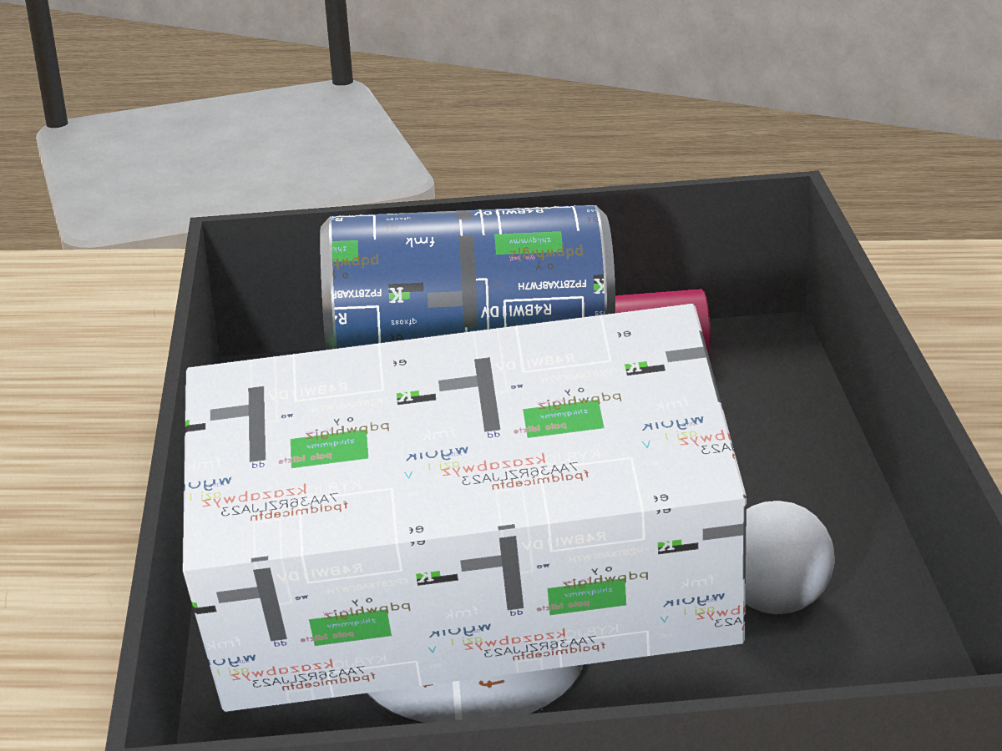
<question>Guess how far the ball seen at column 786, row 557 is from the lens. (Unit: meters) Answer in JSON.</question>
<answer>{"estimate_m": 0.73}</answer>
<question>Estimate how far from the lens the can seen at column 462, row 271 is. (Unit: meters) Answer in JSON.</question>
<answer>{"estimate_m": 0.82}</answer>
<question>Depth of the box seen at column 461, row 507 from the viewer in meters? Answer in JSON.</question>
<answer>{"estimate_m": 0.63}</answer>
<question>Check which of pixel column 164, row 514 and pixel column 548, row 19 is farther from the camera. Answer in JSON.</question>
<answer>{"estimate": "pixel column 548, row 19"}</answer>
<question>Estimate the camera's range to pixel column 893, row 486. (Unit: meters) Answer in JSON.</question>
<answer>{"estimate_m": 0.82}</answer>
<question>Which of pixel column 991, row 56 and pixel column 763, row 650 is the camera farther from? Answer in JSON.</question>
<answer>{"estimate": "pixel column 991, row 56"}</answer>
